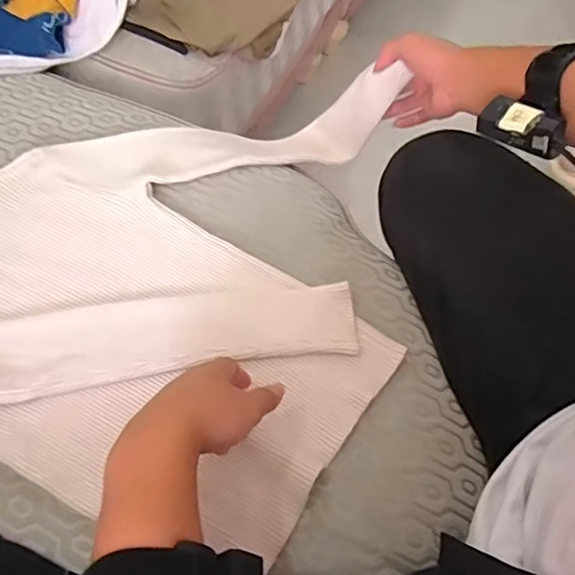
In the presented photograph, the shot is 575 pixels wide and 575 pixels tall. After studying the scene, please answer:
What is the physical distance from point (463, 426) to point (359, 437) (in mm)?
114

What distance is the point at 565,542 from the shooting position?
319mm

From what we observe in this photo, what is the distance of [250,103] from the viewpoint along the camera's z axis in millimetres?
916

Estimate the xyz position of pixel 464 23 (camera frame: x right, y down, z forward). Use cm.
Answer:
(55.2, -81.8, 176.8)

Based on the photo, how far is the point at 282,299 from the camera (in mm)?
555

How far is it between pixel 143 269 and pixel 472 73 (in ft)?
1.23

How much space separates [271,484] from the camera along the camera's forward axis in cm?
46.8

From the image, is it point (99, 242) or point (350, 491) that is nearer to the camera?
point (350, 491)

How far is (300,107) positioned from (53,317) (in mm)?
983

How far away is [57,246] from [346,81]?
1000mm

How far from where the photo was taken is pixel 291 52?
3.223 ft

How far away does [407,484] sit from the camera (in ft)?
1.63

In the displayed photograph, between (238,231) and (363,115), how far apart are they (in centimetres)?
20.9

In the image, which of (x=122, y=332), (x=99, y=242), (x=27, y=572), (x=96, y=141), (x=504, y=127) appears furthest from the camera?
(x=96, y=141)

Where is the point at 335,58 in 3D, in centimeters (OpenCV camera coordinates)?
(11.5, -55.3, 137.5)

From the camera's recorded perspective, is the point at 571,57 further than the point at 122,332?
No

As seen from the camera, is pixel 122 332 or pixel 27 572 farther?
pixel 122 332

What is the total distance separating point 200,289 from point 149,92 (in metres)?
0.39

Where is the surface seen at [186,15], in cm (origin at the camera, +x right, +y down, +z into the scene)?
(-13.7, -36.9, 77.4)

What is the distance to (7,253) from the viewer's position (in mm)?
597

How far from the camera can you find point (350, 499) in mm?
486

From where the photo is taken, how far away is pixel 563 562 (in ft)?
1.02

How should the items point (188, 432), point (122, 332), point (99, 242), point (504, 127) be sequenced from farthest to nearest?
point (99, 242) > point (122, 332) > point (504, 127) > point (188, 432)
